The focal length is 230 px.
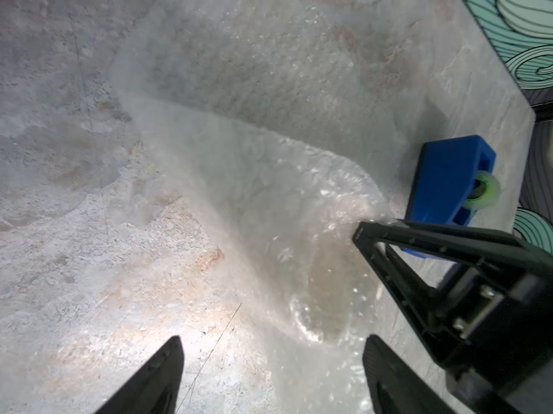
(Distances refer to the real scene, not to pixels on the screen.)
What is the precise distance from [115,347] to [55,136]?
0.14 meters

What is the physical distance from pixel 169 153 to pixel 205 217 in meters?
0.06

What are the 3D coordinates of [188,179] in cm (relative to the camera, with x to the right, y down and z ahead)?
(-7.2, -2.1, 18.8)

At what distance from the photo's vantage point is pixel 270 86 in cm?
22.2

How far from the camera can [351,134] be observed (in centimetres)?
27.5

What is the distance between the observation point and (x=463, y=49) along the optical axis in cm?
38.5

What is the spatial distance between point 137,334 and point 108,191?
10.4 cm

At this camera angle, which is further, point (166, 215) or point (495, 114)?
point (495, 114)

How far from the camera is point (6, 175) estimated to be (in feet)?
0.45

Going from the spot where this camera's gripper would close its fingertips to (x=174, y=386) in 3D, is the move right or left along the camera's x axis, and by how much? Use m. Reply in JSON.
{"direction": "left", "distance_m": 0.036}

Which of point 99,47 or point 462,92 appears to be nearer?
point 99,47

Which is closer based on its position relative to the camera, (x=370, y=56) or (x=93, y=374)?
(x=93, y=374)

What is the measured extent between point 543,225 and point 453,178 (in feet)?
1.59

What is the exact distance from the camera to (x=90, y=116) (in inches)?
6.16

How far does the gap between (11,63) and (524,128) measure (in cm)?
83.5

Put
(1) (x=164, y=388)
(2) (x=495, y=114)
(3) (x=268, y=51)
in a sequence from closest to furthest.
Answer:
(1) (x=164, y=388) → (3) (x=268, y=51) → (2) (x=495, y=114)

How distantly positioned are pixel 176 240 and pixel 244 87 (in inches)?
5.43

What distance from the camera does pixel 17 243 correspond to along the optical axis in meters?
0.14

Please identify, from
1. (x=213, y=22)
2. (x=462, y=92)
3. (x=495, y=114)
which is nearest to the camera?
(x=213, y=22)

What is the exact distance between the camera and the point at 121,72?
0.539 feet

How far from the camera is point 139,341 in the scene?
0.578ft

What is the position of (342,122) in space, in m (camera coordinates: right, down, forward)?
(0.075, -0.090, 0.268)

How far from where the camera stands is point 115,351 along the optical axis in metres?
0.17

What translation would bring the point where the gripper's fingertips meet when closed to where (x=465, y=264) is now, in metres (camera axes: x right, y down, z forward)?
(0.100, -0.024, 0.028)

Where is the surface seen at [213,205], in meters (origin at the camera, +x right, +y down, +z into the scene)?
(-0.054, -0.001, 0.198)

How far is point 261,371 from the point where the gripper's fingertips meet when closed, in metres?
0.17

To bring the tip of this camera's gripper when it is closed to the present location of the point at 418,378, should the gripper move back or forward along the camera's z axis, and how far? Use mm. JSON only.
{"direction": "back", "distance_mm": 25}
